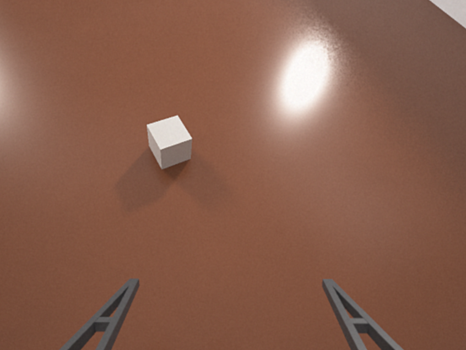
Operator: Estimate the distance between the camera and the block @ <170, 141>.
Options: 218.5 centimeters | 121.4 centimeters | 67.4 centimeters | 37.4 centimeters
Robot: 37.4 centimeters
Operator: What's the spatial distance between the block @ <170, 141> and the spot at pixel <270, 41>?
Options: 52.4 centimeters | 34.4 centimeters | 22.6 centimeters | 79.7 centimeters
Robot: 34.4 centimeters
Operator: From the camera's viewpoint, is the spot at pixel <315, 17> closer in than the spot at pixel <443, 136>?
Options: No | Yes
Robot: No
Operator: Could you figure out which of the spot at pixel <202, 317> and the spot at pixel <270, 41> is farther away?
Options: the spot at pixel <270, 41> | the spot at pixel <202, 317>
Robot: the spot at pixel <270, 41>
